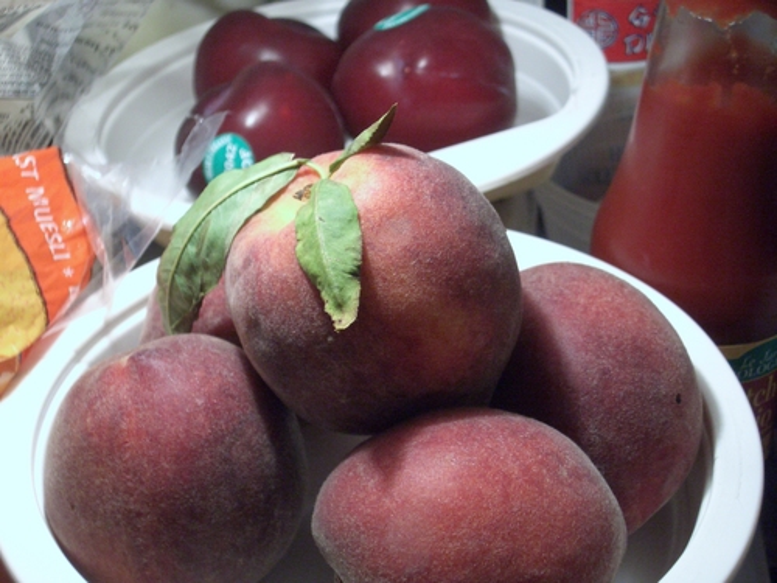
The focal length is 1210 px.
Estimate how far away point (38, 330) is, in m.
0.38
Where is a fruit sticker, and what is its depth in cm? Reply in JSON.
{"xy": [226, 156], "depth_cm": 46.1}
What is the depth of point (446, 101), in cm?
47.4
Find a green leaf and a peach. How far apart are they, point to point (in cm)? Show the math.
Green leaf: pixel (213, 235), depth ≈ 30.7 cm
Peach: pixel (400, 303), depth ≈ 28.2 cm
Offset in the image plane ≈ 5.0 cm
Depth offset = 30.7 - 28.2 = 2.5 cm
Straight-line distance = √(offset in the image plane² + depth offset²) = √(5.0² + 2.5²) = 5.6 cm
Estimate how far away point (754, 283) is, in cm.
39.3
